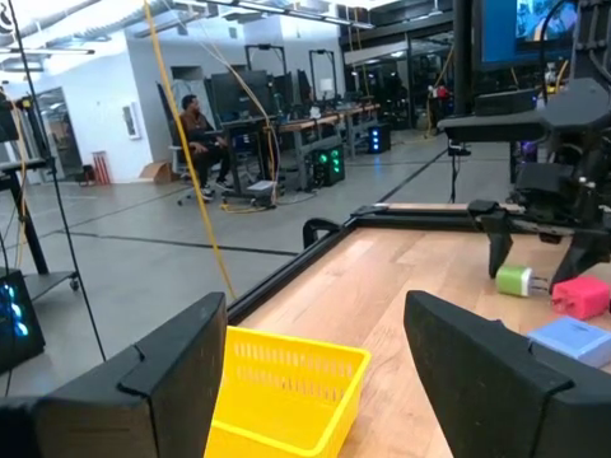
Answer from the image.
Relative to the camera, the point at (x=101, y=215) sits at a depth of 4.94 m.
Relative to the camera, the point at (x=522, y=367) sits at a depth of 0.07 m.
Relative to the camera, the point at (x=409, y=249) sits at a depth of 0.68 m.
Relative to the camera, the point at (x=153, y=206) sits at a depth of 5.04 m.
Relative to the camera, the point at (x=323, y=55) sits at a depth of 5.72 m.
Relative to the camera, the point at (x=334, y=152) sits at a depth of 5.12 m.
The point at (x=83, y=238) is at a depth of 4.14 m.
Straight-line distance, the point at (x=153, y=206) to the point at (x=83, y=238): 1.06 m.
